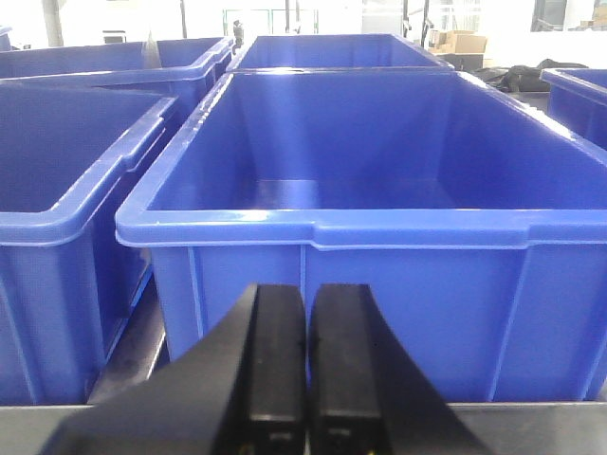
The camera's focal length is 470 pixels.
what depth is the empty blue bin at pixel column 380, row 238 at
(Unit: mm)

269 mm

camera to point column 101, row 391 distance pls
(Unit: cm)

35.5 cm

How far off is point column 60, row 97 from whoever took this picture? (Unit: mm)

575 mm

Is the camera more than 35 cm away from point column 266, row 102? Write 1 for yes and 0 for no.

1

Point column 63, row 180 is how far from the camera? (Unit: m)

0.612 m

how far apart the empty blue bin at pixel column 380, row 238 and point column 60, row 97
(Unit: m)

0.478 m

